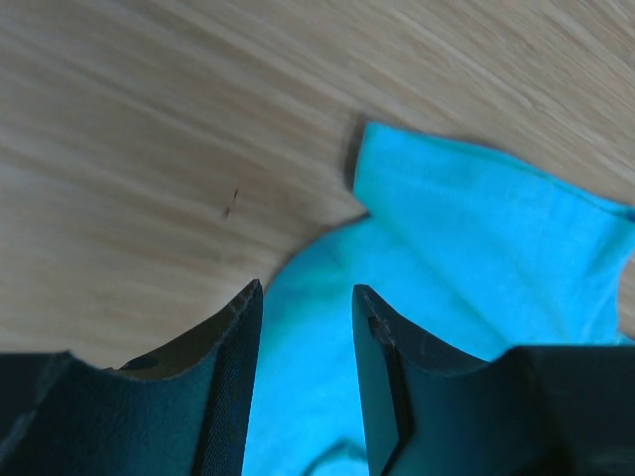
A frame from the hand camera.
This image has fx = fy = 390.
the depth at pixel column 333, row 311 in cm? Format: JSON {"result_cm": 17.8}
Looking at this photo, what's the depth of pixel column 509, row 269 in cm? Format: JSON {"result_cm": 18.7}
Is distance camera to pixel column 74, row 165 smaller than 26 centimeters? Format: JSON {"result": true}
